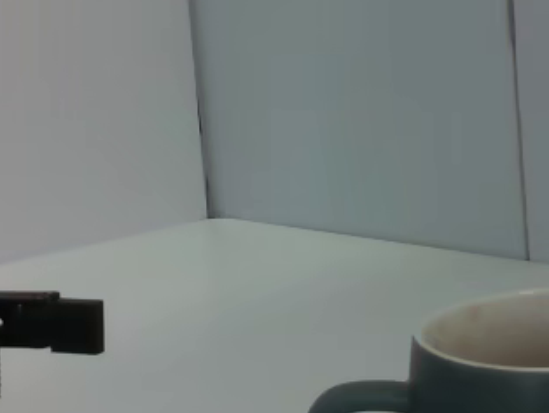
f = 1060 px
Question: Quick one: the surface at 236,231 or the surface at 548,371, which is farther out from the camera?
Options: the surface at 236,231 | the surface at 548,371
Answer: the surface at 236,231

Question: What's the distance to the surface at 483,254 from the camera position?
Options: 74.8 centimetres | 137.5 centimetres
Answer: 74.8 centimetres

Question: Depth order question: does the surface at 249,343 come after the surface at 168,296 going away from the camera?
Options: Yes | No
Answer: No

